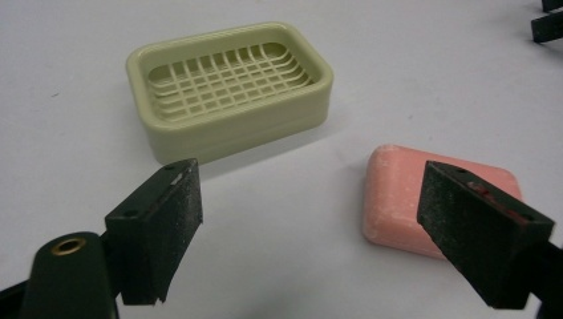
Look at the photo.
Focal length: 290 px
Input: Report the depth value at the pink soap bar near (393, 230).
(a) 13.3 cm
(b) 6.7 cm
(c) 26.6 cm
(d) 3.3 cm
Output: (a) 13.3 cm
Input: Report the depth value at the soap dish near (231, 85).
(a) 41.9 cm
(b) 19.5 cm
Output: (b) 19.5 cm
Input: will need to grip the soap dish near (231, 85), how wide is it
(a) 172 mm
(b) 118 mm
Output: (b) 118 mm
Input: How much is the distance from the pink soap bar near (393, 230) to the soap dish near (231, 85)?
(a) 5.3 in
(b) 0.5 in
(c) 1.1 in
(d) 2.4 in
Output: (a) 5.3 in
